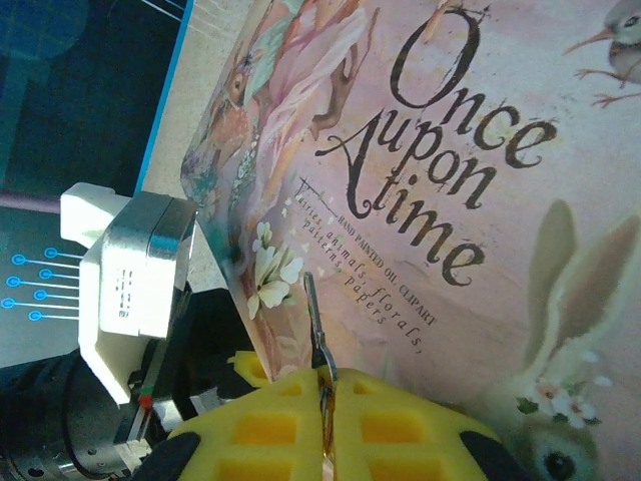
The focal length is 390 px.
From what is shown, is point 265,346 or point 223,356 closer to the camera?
point 265,346

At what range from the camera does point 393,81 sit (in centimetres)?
11.1

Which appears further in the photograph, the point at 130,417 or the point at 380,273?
the point at 130,417

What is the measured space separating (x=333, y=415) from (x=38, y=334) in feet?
2.51

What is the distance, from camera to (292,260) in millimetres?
130

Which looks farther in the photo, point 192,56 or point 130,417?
point 192,56

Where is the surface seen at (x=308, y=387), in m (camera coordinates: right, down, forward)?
(-0.003, 0.029, 0.080)

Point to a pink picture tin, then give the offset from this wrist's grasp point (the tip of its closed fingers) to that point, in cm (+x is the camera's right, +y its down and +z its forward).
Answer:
[481,150], offset (3.4, -5.5, -0.6)

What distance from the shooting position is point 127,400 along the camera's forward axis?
0.483 feet

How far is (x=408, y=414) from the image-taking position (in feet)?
0.23

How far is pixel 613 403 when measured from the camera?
2.40 inches

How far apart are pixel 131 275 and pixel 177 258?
0.01m

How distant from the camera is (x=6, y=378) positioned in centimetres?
17.5

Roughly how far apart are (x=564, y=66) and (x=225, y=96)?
0.16 meters

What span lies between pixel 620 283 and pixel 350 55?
0.334 ft

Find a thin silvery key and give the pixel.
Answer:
[314, 321]

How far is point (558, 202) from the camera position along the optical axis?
0.07 metres

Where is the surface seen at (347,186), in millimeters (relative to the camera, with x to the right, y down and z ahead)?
(7, -17, 118)

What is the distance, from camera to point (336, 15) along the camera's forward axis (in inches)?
5.39
